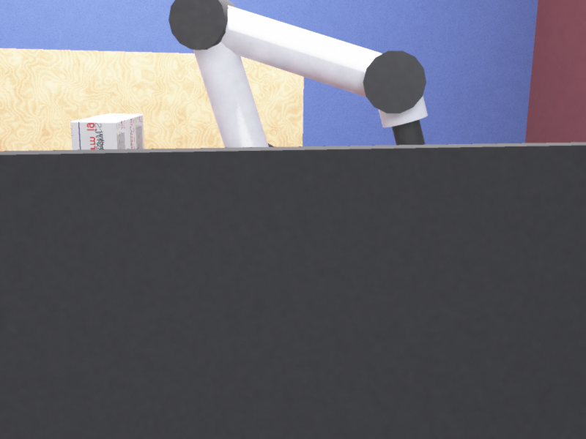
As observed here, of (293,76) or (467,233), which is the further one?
(293,76)

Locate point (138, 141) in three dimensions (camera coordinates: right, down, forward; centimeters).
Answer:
(-22.3, -11.3, 90.1)

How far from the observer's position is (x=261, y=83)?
1739 millimetres

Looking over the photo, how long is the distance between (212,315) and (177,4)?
0.856 meters

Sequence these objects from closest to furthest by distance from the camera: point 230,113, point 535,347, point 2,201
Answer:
point 2,201 < point 535,347 < point 230,113

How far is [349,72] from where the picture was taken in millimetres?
1068

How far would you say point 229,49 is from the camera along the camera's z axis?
1.124 m

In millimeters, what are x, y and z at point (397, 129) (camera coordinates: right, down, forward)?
(183, -159, 1091)

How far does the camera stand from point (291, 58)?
108.7 cm

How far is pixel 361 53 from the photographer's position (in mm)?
1068

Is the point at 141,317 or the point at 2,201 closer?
the point at 2,201

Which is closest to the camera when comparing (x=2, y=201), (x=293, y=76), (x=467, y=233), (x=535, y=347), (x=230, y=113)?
(x=2, y=201)

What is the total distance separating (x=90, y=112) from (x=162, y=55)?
0.792 ft

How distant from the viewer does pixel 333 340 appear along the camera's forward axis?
400 mm

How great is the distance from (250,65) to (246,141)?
647 mm

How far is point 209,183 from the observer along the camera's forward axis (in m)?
0.356

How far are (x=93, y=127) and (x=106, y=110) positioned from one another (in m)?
0.949

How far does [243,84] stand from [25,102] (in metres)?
0.739

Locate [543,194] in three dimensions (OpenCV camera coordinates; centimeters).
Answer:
(17.0, -1.7, 42.2)

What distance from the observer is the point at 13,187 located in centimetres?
32.8

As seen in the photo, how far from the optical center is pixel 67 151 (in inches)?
13.57

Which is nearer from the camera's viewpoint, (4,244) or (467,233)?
(4,244)

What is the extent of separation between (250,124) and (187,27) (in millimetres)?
202
